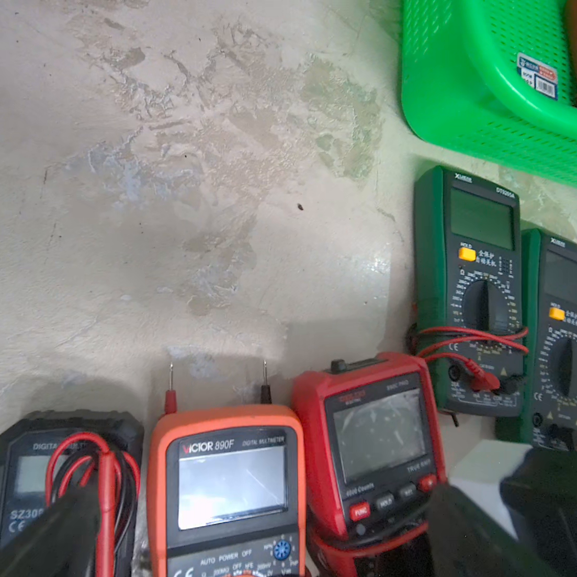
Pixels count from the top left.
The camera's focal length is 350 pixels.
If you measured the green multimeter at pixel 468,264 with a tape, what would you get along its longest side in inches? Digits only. 6.4
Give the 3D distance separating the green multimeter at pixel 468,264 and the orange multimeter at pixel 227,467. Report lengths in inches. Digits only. 8.2
